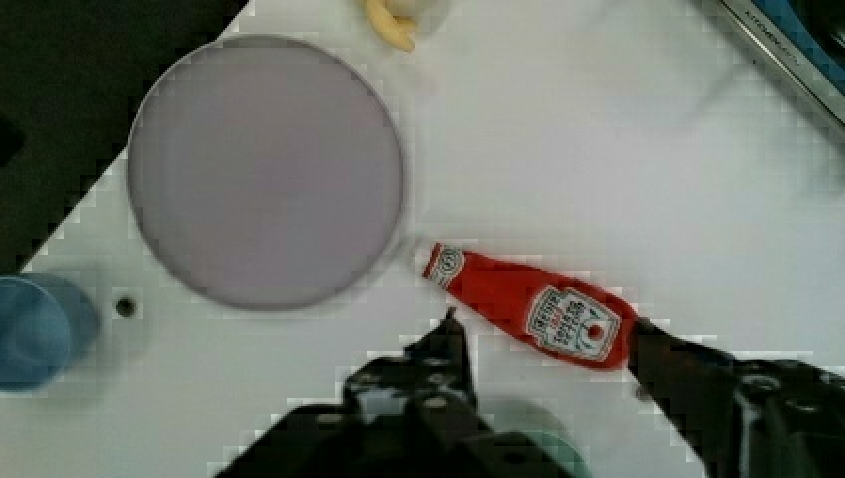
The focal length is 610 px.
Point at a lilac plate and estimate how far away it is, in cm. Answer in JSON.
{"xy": [264, 170], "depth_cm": 55.1}
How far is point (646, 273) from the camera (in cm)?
56.6
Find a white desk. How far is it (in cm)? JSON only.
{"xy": [598, 150], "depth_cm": 56.8}
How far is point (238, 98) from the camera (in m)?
0.535
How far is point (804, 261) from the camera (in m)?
0.571
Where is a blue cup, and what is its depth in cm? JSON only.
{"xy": [34, 329], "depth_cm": 54.0}
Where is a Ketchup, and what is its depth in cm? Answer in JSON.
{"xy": [529, 307], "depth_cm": 52.9}
